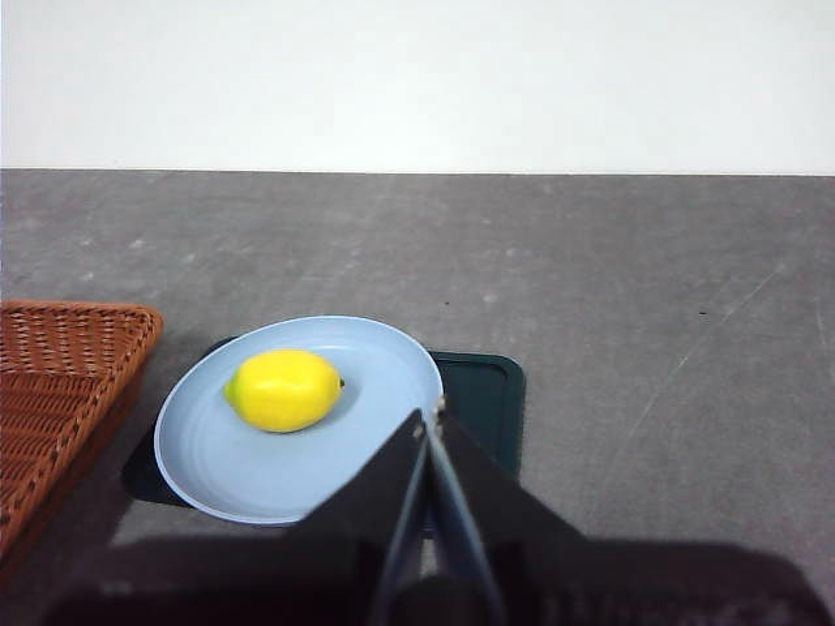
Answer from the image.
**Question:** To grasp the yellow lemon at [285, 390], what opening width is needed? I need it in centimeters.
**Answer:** around 6 cm

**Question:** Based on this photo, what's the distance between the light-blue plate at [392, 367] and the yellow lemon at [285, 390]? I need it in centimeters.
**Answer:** around 10 cm

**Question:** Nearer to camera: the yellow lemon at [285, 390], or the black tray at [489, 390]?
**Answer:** the yellow lemon

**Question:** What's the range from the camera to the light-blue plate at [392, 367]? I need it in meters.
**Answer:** around 0.46 m

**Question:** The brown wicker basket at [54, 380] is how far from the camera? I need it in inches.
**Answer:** around 19 in

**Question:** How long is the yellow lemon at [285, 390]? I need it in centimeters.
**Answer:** around 8 cm

